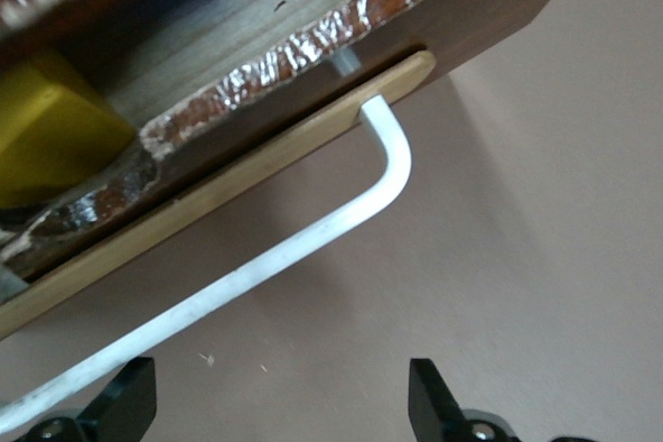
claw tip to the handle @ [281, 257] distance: 57 mm.
